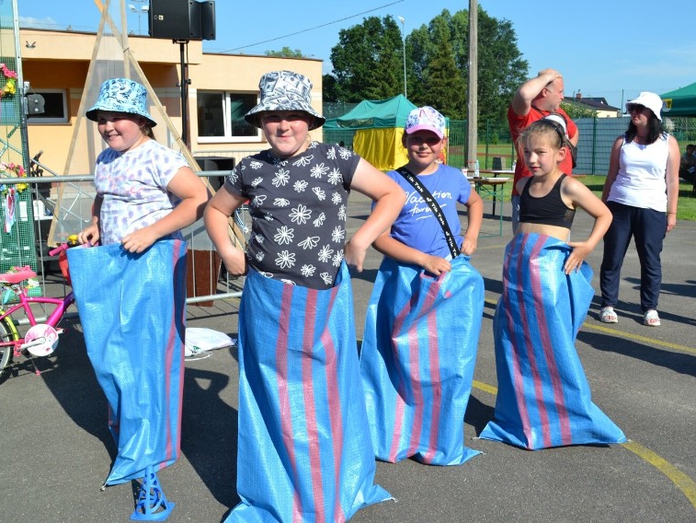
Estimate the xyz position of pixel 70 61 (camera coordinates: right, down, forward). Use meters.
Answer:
(-6.59, -4.75, 17.92)

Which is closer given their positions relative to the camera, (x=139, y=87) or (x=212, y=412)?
(x=139, y=87)

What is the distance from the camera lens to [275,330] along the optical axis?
2.92 m

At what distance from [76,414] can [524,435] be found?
2649mm

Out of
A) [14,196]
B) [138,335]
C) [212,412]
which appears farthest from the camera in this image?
[14,196]

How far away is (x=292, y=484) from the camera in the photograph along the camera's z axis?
10.1ft

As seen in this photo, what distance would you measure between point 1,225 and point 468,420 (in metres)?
4.58

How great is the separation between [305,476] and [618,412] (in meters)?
2.32

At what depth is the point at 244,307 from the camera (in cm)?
303

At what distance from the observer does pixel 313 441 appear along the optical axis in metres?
3.01

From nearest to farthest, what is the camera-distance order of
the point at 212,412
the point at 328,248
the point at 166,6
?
the point at 328,248 → the point at 212,412 → the point at 166,6

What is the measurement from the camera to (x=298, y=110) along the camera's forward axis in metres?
2.83

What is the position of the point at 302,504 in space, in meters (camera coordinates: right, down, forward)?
(-0.18, 0.99, 3.07)

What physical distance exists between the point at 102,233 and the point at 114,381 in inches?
29.7

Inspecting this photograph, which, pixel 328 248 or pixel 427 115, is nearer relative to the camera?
pixel 328 248

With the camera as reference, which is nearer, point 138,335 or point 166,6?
point 138,335

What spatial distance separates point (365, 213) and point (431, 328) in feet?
39.1

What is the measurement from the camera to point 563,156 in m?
4.02

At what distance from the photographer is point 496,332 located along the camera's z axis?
4.04 metres

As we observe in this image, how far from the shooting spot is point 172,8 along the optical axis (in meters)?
9.17

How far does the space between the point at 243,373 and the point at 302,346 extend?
0.30 meters

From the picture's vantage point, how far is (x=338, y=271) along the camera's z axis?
3023mm

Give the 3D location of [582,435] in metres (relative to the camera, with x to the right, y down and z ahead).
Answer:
(1.22, 0.91, 3.90)
